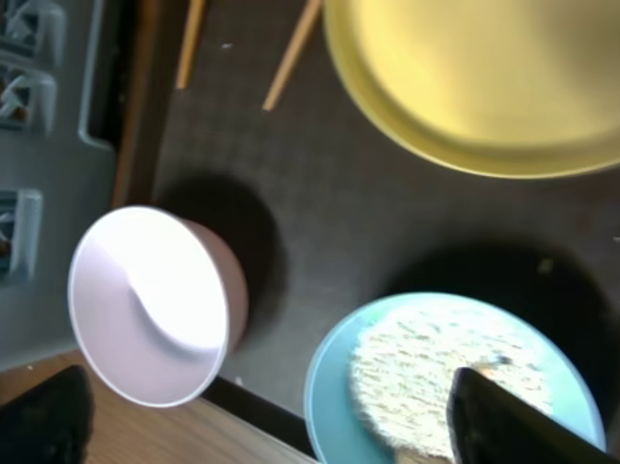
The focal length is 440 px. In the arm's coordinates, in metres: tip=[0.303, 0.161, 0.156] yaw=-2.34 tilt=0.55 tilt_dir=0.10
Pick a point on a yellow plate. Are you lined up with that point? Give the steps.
Yellow plate: at (519, 88)
Spot straight below the gripper: (381, 296)
Error right in the image ≈ 0.057 m
Error up in the image ≈ 0.098 m
Image right, in the arm's axes = (cos(yaw), sin(yaw)) = (cos(-2.34), sin(-2.34)) = (-0.696, -0.718)
Image up, in the arm's axes = (-sin(yaw), cos(yaw)) = (0.718, -0.696)
Move = error right × image right + error up × image up = 0.057 × (-0.696, -0.718) + 0.098 × (0.718, -0.696) = (0.031, -0.109) m
Target = tip + move = (0.303, 0.161) + (0.031, -0.109) = (0.334, 0.052) m
Distance to move = √(0.031² + (-0.109)²) = 0.113 m
Lined up (within 0.02 m)? 0.113 ≥ 0.02, so no
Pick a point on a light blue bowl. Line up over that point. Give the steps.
Light blue bowl: at (355, 457)
Spot straight below the gripper: (381, 296)
Error right in the image ≈ -0.011 m
Error up in the image ≈ -0.088 m
Image right, in the arm's axes = (cos(yaw), sin(yaw)) = (cos(-2.34), sin(-2.34)) = (-0.696, -0.718)
Image up, in the arm's axes = (-sin(yaw), cos(yaw)) = (0.718, -0.696)
Move = error right × image right + error up × image up = -0.011 × (-0.696, -0.718) + (-0.088) × (0.718, -0.696) = (-0.056, 0.069) m
Target = tip + move = (0.303, 0.161) + (-0.056, 0.069) = (0.247, 0.230) m
Distance to move = √((-0.056)² + 0.069²) = 0.089 m
Lined up before moving (within 0.02 m)? 0.089 ≥ 0.02, so no
